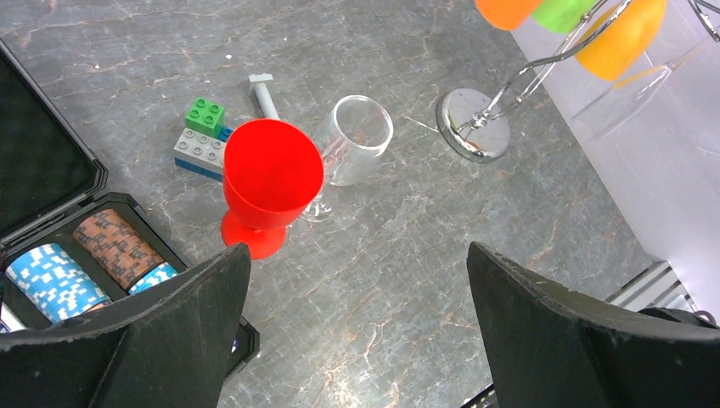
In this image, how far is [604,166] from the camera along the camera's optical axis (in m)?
0.750

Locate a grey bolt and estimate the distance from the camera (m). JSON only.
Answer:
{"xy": [265, 92], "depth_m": 0.487}

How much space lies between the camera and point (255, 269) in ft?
1.382

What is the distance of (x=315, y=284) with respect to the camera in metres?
0.442

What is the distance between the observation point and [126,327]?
7.0 cm

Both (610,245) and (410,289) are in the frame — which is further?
(610,245)

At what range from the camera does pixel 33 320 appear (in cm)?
29.2

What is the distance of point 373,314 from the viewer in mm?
454

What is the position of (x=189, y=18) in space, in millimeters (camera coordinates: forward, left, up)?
(516, 250, 265)

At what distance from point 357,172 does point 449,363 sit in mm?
278

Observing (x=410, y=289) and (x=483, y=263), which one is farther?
(x=410, y=289)

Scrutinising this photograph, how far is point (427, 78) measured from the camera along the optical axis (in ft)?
2.159

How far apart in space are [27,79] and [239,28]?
1.008 feet

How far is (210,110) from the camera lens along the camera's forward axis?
0.412m

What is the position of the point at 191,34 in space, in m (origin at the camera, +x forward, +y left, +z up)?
(0.507, 0.243, 0.238)

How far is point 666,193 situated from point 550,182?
0.231 m

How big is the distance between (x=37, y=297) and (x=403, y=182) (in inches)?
16.72

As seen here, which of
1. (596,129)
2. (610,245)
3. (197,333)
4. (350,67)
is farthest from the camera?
(596,129)
